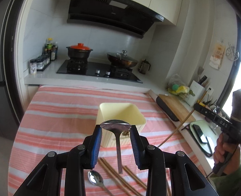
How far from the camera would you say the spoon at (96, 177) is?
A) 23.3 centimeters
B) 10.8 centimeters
A
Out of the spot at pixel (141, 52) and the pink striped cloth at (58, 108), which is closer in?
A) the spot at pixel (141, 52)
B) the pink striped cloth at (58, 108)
B
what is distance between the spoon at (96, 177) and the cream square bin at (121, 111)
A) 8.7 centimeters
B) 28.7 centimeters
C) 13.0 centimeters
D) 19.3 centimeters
B
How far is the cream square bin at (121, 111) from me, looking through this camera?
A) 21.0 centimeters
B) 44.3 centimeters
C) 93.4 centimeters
B
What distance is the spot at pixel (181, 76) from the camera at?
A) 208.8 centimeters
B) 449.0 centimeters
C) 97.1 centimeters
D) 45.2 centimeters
C
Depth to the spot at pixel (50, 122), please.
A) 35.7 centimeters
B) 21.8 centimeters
A
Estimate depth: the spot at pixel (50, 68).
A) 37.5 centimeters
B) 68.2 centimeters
B
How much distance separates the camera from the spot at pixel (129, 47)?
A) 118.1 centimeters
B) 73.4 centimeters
A
